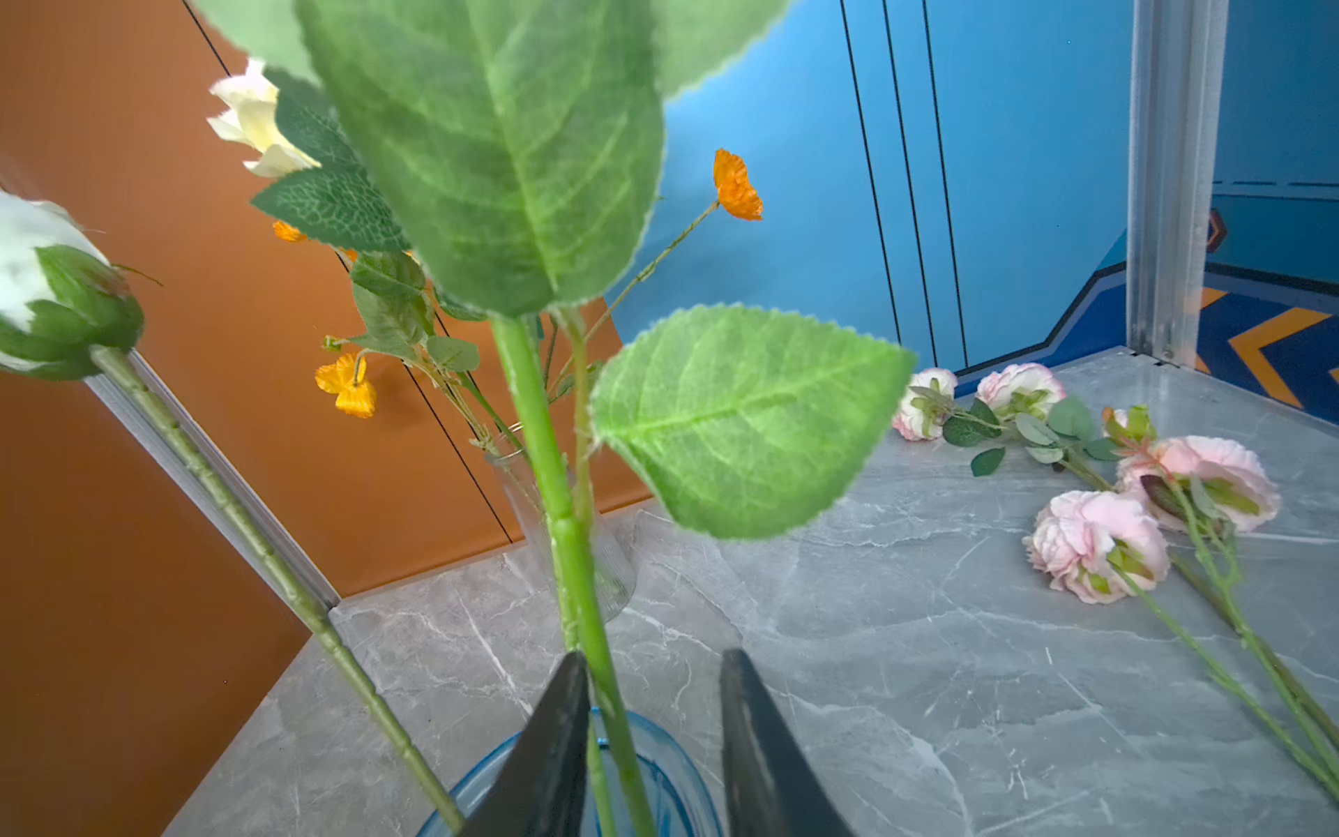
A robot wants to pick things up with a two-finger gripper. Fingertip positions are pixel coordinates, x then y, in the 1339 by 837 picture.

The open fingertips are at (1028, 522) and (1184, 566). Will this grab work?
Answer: Yes

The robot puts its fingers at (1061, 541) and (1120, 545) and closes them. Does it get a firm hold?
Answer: No

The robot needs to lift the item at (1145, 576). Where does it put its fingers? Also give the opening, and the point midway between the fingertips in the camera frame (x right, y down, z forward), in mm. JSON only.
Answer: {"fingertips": [[1022, 555], [1176, 538]], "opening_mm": 88, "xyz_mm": [315, 95, 335]}

